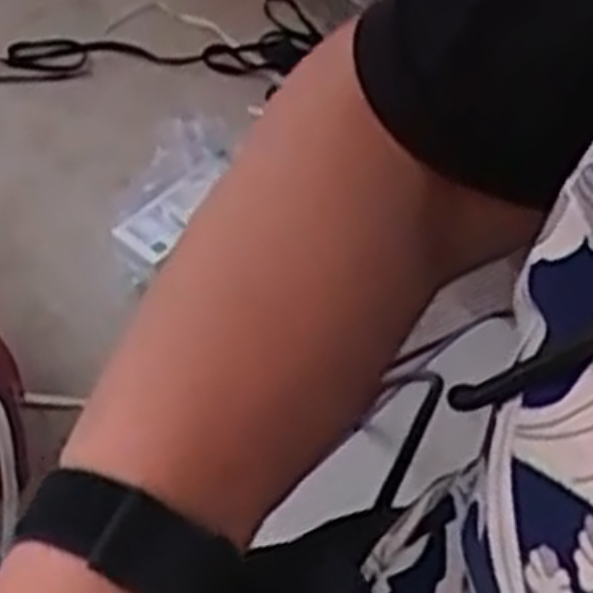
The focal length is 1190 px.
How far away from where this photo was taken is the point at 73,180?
1093mm

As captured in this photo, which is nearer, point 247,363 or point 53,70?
point 247,363

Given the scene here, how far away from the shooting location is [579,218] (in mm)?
267

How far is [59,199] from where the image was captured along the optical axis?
108.5 cm

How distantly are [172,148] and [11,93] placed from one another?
0.261 m

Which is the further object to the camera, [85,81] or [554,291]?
[85,81]

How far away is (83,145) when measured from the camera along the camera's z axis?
1125 mm

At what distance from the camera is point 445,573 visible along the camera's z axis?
0.354m

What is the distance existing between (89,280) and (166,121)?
18.3cm

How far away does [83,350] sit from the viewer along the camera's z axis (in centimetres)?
100.5

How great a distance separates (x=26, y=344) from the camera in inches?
39.01

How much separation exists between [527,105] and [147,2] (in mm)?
1189

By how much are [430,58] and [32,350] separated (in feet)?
2.421

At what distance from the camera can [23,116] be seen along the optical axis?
1.199m

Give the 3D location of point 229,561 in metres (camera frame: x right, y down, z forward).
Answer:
(-0.018, 0.071, 0.322)

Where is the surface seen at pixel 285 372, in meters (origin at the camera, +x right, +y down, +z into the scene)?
(-0.003, 0.021, 0.334)

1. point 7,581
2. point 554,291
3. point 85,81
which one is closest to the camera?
point 554,291

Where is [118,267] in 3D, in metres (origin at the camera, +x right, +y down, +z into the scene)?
(-0.155, -0.025, 1.024)

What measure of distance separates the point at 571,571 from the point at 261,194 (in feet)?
0.441

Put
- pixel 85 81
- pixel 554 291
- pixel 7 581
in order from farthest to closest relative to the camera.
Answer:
pixel 85 81
pixel 7 581
pixel 554 291

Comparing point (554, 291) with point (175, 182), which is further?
point (175, 182)

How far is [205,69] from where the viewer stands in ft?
4.242

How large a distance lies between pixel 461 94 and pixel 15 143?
0.913 meters
